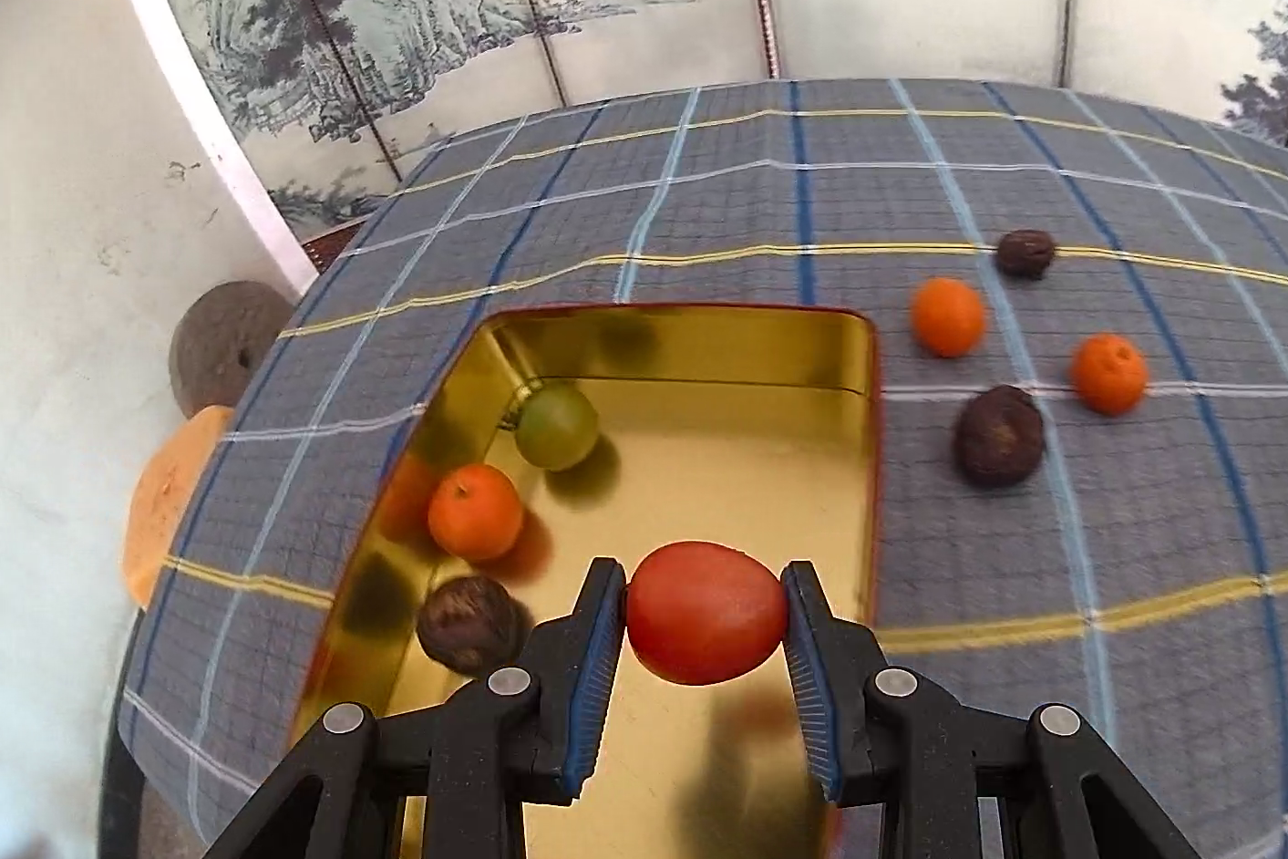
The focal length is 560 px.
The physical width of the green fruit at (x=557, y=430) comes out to 36 mm.
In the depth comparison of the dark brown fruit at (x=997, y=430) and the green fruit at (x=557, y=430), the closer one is the dark brown fruit.
